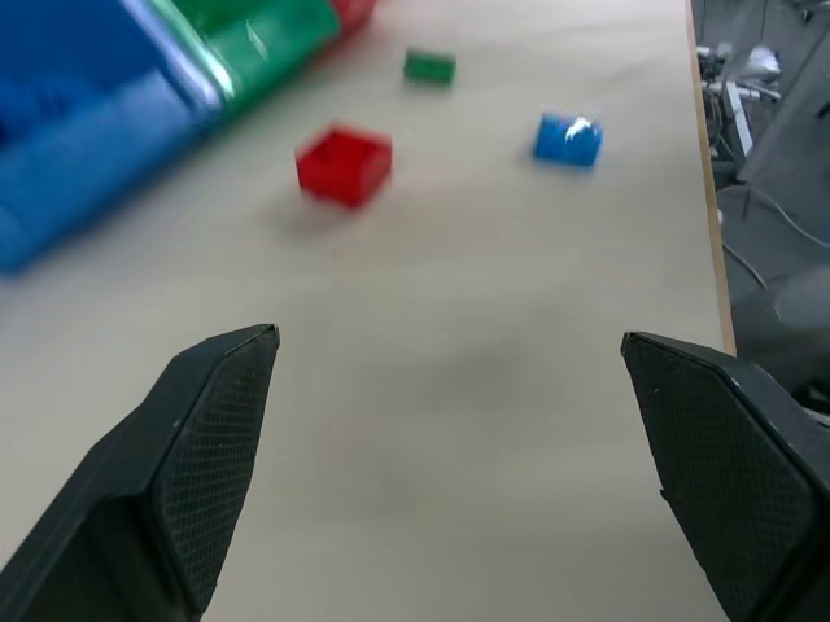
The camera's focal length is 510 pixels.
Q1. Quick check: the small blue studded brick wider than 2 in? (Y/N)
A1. N

